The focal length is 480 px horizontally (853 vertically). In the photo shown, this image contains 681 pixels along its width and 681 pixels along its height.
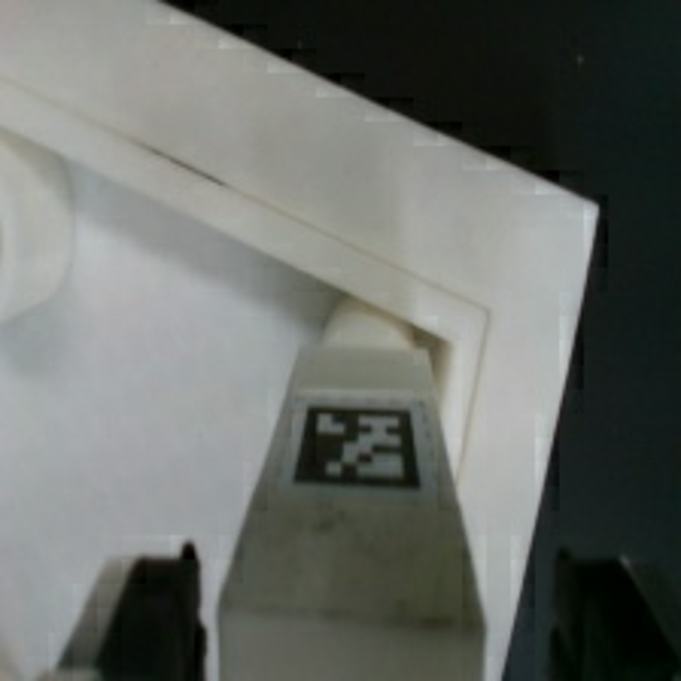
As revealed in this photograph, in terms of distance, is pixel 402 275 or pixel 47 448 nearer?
pixel 402 275

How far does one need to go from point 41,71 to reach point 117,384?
62mm

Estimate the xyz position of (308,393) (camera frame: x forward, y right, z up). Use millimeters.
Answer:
(89, -7, -6)

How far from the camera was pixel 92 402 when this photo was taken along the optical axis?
0.541 feet

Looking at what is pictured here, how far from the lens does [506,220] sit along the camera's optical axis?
0.119 m

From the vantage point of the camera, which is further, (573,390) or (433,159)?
(573,390)

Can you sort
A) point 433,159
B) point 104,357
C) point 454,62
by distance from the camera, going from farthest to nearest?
1. point 104,357
2. point 454,62
3. point 433,159

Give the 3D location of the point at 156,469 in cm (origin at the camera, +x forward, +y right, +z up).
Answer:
(16.6, -6.5, -2.6)

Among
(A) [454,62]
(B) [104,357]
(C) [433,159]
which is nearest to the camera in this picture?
(C) [433,159]

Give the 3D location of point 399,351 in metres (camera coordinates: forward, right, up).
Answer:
(0.115, 0.013, -0.002)

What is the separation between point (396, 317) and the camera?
0.131 metres

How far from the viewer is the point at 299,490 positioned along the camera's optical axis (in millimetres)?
65

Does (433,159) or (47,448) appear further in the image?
(47,448)

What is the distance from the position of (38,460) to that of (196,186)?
0.312ft

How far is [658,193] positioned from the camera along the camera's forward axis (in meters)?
0.141

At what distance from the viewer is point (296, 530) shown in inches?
2.46

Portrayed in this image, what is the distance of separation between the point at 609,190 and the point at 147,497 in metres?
0.159

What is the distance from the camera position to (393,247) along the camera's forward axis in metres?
0.122

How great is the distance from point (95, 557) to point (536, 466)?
0.149 m

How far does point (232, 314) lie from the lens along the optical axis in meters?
0.156

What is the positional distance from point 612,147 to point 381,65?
0.226ft

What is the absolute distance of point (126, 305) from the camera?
0.159 metres

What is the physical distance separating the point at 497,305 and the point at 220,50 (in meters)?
0.078
